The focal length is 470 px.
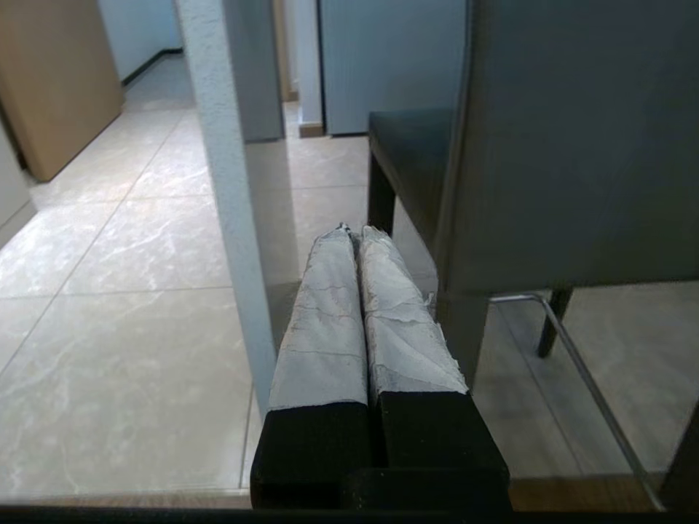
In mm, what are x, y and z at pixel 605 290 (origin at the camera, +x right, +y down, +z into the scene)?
(672, 75, 1292)

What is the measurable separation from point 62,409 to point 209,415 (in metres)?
0.327

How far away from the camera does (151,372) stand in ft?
3.433

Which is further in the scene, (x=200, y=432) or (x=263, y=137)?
(x=200, y=432)

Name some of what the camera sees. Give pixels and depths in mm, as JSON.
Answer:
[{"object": "pale tile floor", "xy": [83, 348], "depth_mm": 1105}]

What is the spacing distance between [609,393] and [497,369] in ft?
0.724

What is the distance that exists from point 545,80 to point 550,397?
0.843 metres

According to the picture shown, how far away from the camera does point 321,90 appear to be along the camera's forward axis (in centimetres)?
217.4

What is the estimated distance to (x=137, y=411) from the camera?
0.952 meters

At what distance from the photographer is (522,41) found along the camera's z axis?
1.005 feet

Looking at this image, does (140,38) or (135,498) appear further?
(140,38)

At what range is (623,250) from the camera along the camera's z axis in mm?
412

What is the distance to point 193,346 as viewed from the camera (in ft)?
3.680

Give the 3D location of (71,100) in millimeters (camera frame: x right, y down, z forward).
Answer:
(-1359, -793, 2180)

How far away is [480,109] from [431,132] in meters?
0.335

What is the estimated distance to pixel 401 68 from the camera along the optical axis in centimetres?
210.7

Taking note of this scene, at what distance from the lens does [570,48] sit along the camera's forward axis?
0.312m
